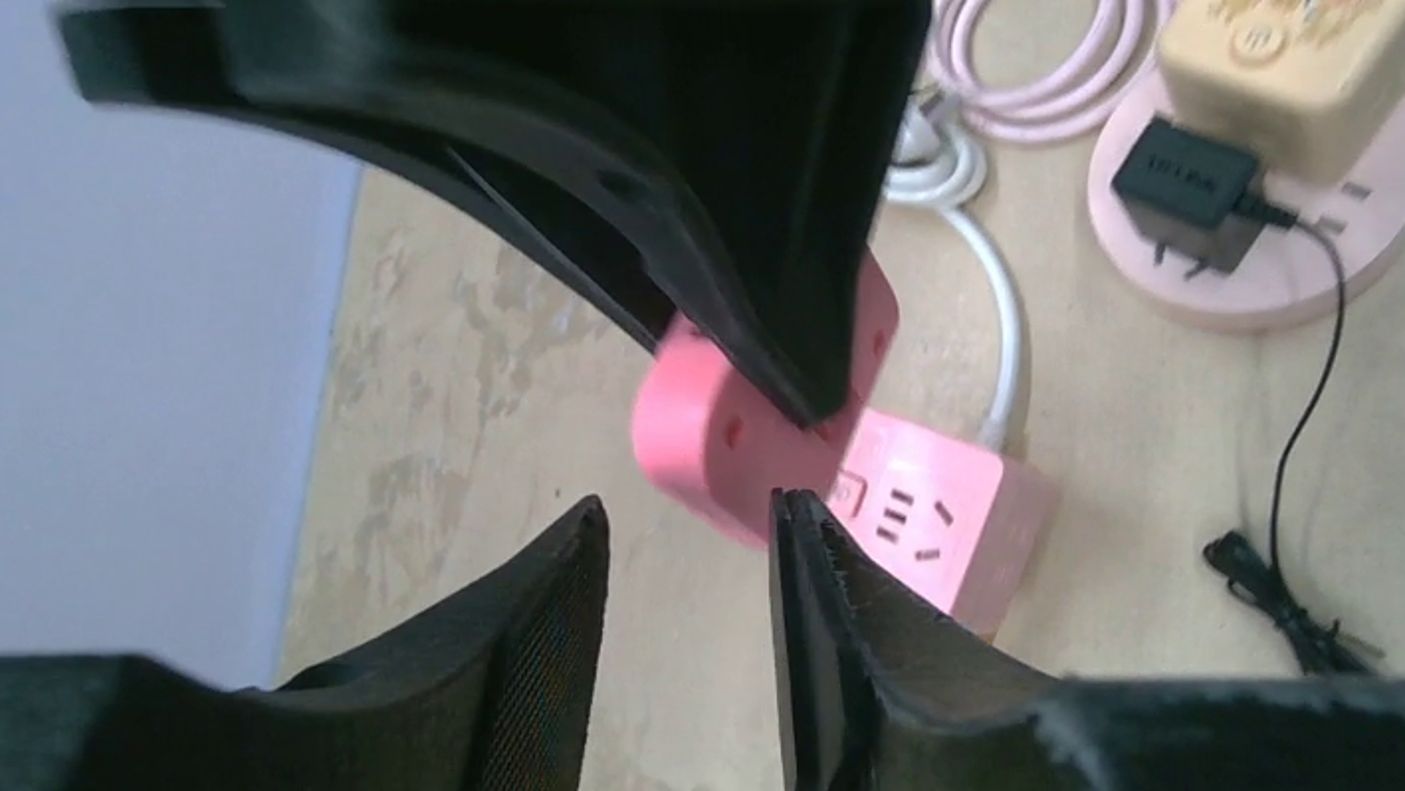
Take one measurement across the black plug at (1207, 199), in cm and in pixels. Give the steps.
True span ≈ 4.4 cm
Edge pixels: (1122, 163), (1265, 225)
Span in pixels = √((1265 − 1122)² + (225 − 163)²) = 156 px
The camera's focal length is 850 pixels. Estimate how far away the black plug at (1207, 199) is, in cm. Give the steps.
Distance from the camera = focal length × true span ÷ span in pixels = 850 × 4.4 ÷ 156 = 24.0 cm
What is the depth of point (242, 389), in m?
0.61
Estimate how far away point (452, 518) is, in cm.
52.0
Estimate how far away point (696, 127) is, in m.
0.11
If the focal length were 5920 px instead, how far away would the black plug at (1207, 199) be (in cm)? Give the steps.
Distance from the camera = focal length × true span ÷ span in pixels = 5920 × 4.4 ÷ 156 = 167.0 cm
